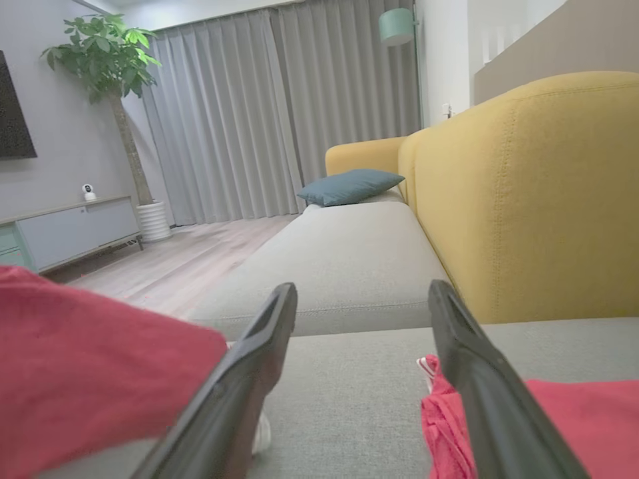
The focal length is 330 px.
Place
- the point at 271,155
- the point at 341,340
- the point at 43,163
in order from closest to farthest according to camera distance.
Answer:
the point at 341,340, the point at 43,163, the point at 271,155

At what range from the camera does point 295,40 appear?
3.575 m

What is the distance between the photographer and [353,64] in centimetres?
352.4

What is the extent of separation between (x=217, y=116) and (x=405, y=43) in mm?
2137

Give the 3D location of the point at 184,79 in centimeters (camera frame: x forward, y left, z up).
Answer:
(382.5, 144.3, 171.5)

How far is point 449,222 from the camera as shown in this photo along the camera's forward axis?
0.716 meters

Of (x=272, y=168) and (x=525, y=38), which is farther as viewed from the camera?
(x=272, y=168)

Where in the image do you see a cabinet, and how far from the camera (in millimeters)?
(52, 233), 2357 millimeters

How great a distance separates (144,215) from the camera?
3358 mm

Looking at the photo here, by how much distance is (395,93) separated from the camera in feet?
11.509

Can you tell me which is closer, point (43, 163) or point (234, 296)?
point (234, 296)

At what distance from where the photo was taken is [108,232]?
2804mm

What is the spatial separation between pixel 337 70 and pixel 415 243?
3228 mm

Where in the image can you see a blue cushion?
[348, 186]

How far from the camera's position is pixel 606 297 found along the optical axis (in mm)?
442

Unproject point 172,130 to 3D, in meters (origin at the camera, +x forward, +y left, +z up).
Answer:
(3.982, 1.635, 1.221)

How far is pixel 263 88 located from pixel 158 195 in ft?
5.477

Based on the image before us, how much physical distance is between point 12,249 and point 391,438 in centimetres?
264.8

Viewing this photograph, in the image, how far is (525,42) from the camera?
0.984 meters
